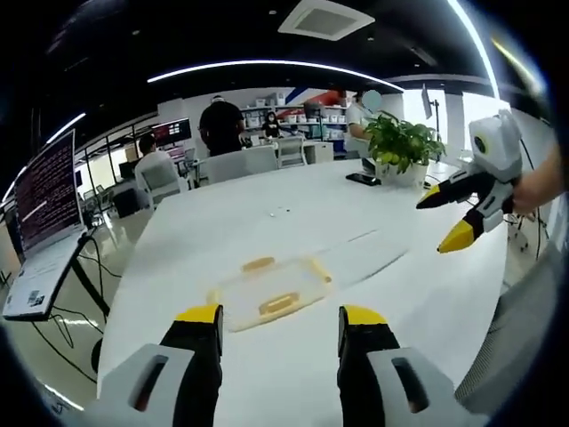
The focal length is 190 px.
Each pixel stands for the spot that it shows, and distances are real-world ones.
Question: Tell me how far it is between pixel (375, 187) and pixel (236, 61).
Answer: The distance is about 415.9 centimetres.

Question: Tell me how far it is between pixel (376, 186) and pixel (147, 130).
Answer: The distance is about 596.1 centimetres.

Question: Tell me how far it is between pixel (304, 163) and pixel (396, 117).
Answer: The distance is about 259.9 centimetres.

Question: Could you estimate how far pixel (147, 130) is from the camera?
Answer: It's roughly 397.6 centimetres from the lens.

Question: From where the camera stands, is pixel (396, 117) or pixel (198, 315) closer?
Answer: The nearer one is pixel (198, 315).

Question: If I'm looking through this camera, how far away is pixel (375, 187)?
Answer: Maybe 69.8 centimetres.

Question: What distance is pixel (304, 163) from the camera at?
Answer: The camera is 319.3 centimetres from pixel (304, 163).

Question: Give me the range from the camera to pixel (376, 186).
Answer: 71.2 centimetres.

